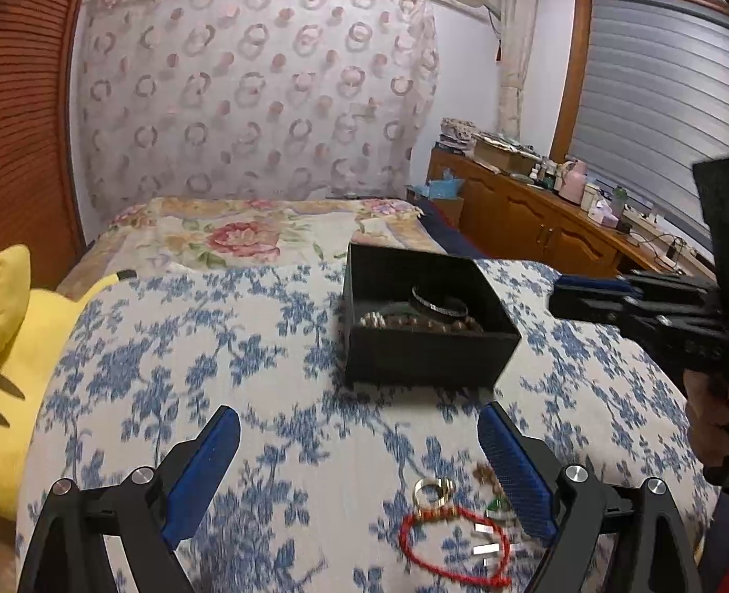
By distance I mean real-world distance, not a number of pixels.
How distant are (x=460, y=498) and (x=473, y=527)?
0.022 meters

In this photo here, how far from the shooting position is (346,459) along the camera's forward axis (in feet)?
0.598

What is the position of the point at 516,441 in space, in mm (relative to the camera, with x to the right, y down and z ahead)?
(47, 43, 84)

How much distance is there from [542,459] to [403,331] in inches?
5.46

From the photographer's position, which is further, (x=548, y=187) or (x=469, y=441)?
(x=548, y=187)

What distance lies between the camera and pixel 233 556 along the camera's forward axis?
0.384 ft

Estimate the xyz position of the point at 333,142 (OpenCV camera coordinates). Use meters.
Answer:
(-0.198, -0.999, 1.927)

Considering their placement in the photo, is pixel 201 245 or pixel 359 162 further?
pixel 359 162

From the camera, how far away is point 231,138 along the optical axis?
65.89 inches

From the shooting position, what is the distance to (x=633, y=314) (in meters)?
0.114

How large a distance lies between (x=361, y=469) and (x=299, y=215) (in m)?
1.187

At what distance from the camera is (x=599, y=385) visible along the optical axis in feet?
0.878

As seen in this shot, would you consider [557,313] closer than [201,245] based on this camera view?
Yes

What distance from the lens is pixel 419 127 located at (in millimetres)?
2017

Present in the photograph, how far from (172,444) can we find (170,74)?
2.050 m

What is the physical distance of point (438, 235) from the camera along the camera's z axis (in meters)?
1.279

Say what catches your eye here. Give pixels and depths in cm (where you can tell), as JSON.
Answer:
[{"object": "red cord bracelet", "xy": [453, 546]}, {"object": "floral quilt", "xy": [255, 235], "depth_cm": 106.9}, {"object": "wooden dresser", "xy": [545, 214], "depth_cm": 139.6}, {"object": "blue-flowered bedspread", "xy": [266, 362], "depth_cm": 24.2}, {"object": "gold ring", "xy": [434, 491]}, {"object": "black open box", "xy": [429, 325]}]

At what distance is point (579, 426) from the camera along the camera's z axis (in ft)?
0.724
